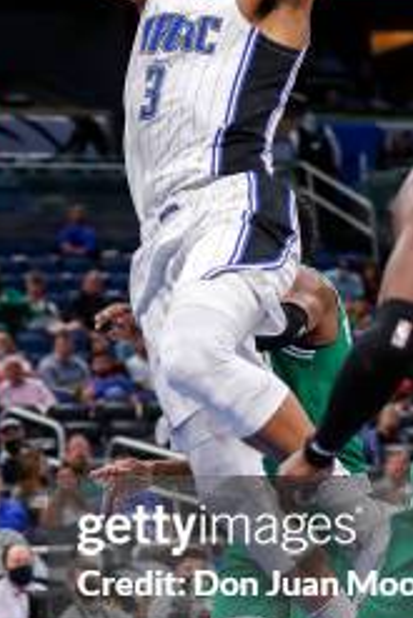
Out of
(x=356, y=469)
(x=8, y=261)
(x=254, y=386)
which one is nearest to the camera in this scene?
(x=254, y=386)

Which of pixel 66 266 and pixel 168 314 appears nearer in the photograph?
pixel 168 314

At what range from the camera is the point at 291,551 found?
25.1 feet

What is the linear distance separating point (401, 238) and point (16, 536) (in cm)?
978

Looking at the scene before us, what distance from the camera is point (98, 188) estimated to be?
30.7 metres

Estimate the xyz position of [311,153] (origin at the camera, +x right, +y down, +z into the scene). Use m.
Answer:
(1.41, -2.08, 31.66)

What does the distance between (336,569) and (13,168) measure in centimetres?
2297

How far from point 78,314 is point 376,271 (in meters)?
4.66

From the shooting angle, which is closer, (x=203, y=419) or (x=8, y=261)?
(x=203, y=419)

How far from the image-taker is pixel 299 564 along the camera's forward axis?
768 cm

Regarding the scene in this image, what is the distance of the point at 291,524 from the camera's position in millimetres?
7639

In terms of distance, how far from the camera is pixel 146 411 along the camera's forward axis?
21.8 meters

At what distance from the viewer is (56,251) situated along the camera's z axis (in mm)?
28344

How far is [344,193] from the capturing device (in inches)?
1181

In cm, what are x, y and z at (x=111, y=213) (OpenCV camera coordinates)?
(-122, -122, 3035)

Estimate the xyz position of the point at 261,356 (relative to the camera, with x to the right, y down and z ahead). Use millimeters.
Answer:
(178, 153, 7622)

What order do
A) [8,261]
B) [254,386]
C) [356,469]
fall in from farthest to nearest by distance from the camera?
[8,261], [356,469], [254,386]

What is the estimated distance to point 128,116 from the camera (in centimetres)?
754

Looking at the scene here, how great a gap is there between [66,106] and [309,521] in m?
30.9

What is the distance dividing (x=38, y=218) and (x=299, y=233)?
72.2ft

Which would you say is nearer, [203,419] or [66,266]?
[203,419]

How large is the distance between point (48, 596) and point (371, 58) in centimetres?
2974

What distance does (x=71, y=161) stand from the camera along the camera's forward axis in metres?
31.0
